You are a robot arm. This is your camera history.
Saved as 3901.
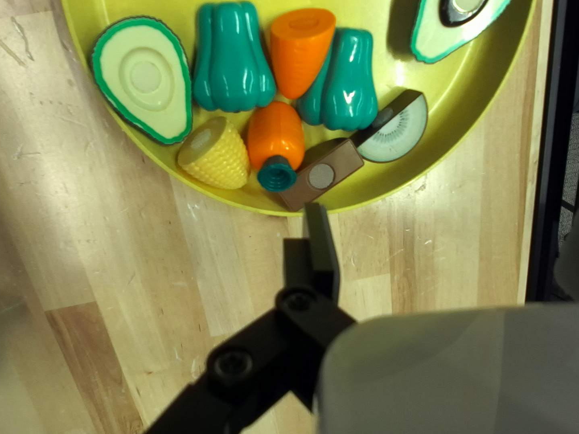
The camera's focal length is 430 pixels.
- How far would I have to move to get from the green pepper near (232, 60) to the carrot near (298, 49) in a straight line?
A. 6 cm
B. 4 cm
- B
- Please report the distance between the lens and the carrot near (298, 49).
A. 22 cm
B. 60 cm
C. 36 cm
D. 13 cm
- A
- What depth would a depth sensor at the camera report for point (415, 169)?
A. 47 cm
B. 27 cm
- B
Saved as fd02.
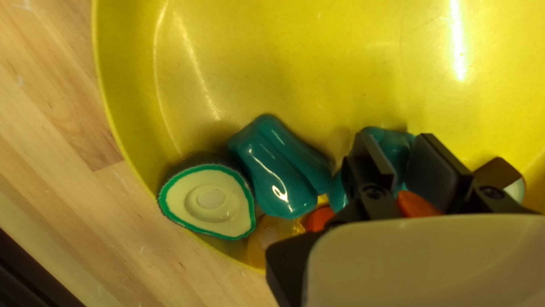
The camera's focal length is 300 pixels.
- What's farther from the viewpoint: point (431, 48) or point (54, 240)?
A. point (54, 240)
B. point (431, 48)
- A
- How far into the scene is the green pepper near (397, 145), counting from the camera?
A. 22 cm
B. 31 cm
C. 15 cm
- C
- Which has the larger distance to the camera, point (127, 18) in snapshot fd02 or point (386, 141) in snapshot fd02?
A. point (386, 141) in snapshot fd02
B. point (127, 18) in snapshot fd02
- A
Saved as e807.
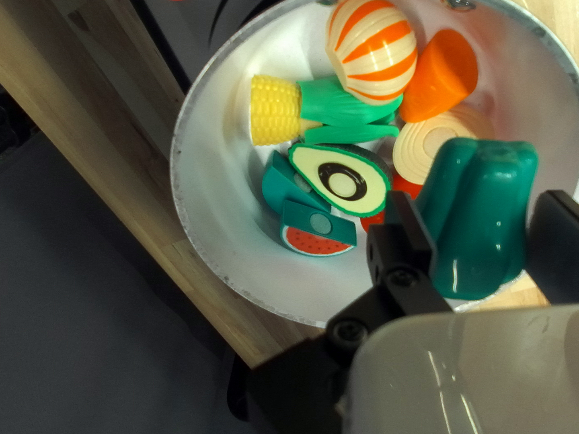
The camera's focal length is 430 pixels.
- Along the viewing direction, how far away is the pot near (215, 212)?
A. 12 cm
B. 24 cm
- B
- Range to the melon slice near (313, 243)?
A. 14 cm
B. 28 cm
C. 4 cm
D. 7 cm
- B
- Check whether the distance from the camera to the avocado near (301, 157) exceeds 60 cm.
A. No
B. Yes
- A
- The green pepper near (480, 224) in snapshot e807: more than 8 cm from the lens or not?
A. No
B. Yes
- B
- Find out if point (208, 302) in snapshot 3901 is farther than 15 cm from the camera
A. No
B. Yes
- B
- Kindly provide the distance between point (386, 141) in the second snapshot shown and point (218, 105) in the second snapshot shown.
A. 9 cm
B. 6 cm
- A
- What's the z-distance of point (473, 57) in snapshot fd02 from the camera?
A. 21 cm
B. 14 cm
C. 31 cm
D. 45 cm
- B
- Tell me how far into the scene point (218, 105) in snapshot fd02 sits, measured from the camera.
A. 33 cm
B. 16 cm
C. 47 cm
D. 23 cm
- B
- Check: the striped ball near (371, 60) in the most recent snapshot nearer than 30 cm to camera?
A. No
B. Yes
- B
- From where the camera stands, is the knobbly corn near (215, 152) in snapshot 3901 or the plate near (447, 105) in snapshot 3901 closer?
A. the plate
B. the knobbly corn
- B
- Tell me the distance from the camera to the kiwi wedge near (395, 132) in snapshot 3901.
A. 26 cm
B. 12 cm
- A
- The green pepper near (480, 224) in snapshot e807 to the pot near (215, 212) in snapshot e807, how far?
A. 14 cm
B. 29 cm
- A
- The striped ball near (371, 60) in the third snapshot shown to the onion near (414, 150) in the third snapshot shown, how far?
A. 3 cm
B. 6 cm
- B
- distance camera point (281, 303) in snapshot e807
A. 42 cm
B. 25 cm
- B
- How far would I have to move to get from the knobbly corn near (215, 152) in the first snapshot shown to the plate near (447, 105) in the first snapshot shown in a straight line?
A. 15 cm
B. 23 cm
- A
